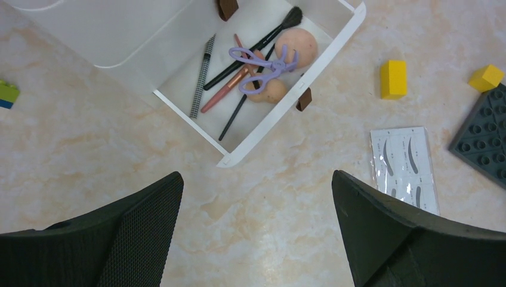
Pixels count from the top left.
Query: Please estimate the real-world length of the yellow block at 394,68, taking its longest visible dimension.
Result: Somewhere around 5.5 cm.
Query: Say the depth of the black brush at 292,20.
Result: It's about 36.4 cm away.
